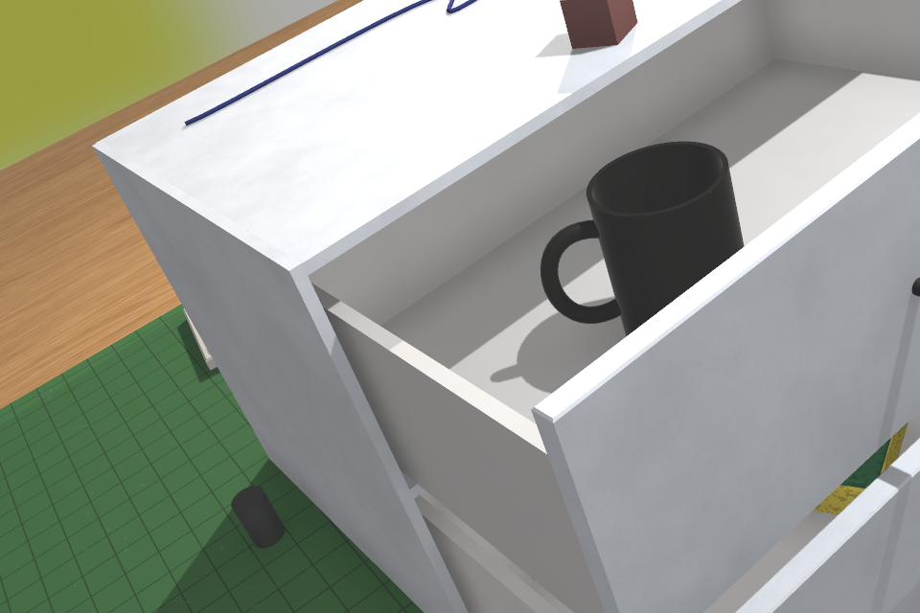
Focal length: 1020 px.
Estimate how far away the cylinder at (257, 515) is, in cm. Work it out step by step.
Physical span ≈ 4.7 cm
Edges: (242, 491), (274, 543)
Span in the image = √((274 − 242)² + (543 − 491)²) = 61 px
Depth = focal length × physical span / span in the image = 1020 × 4.7 / 61 = 78.6 cm
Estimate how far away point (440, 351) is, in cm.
63.6
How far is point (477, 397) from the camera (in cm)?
40.4
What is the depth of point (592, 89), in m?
0.53
